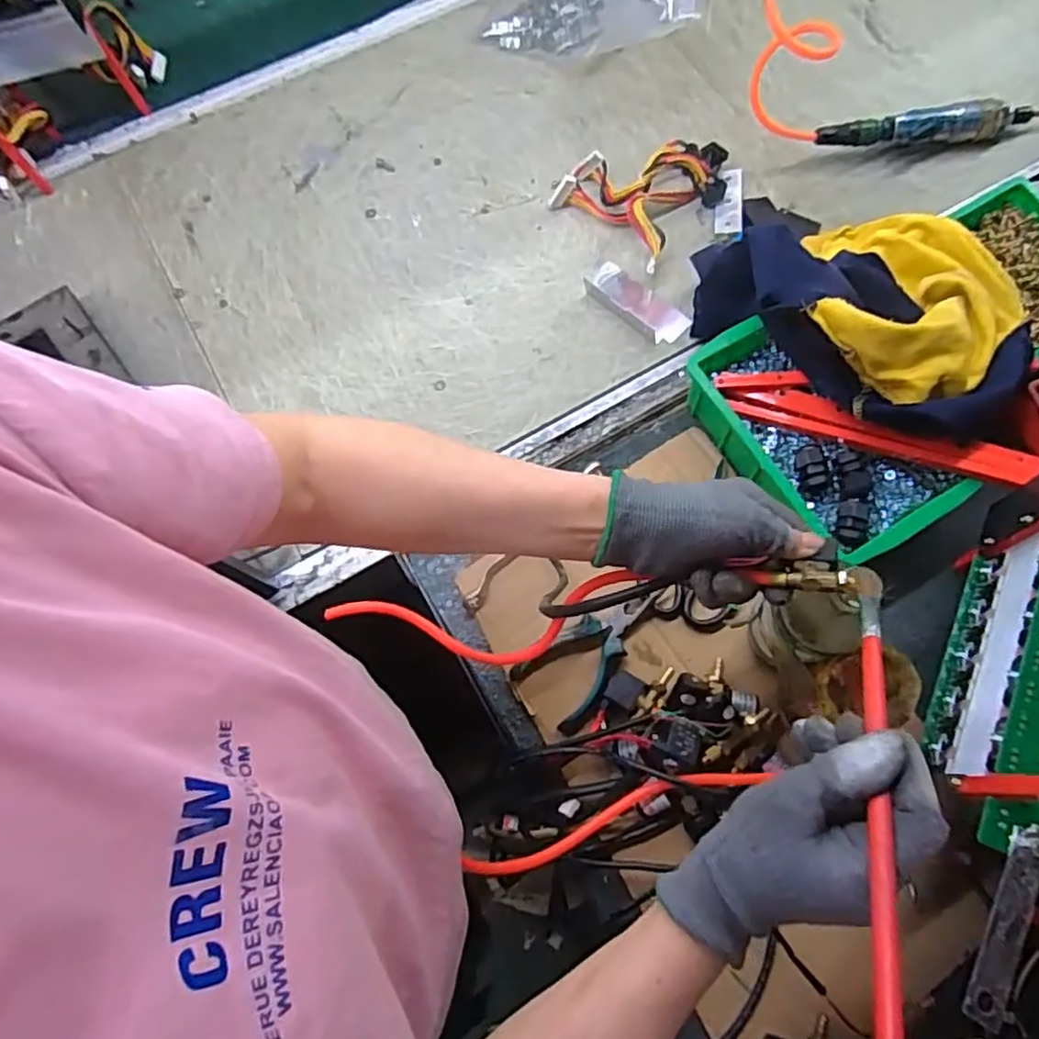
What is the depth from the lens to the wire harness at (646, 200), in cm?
79.3
